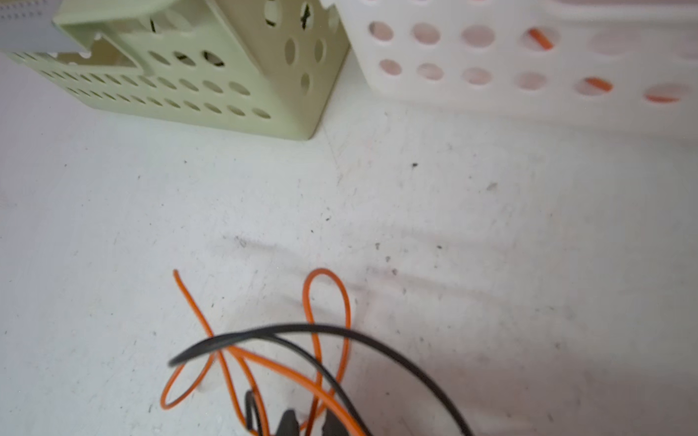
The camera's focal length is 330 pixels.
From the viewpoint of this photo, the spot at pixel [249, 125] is 16 cm away.
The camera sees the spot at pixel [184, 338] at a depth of 14 cm.
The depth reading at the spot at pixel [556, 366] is 10 cm.
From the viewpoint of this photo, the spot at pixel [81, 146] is 22 cm away.
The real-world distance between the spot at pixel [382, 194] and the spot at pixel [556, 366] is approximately 7 cm.
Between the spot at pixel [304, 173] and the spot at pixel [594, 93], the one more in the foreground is the spot at pixel [594, 93].
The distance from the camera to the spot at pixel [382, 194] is 13 cm.
